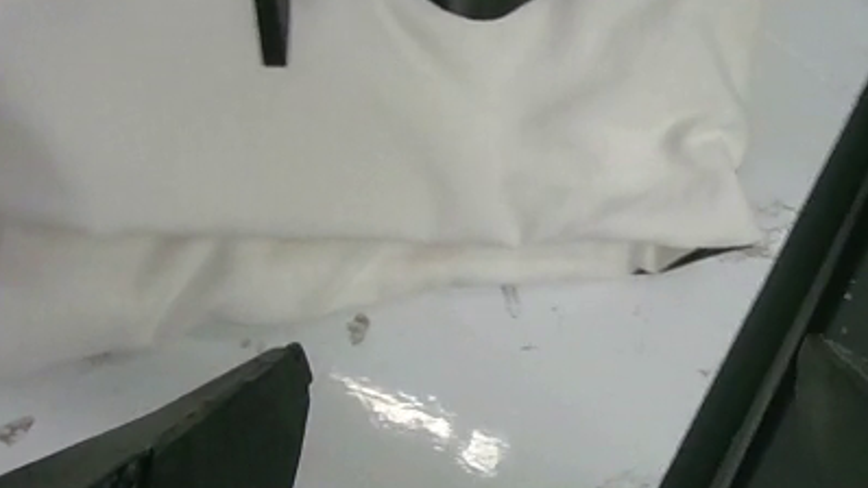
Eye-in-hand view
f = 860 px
The approach-axis offset between the TCP and the white cloth located at (136, 184) is 5.9 centimetres.
Aligning the TCP with the white cloth located at (136, 184) requires a shift to the left.
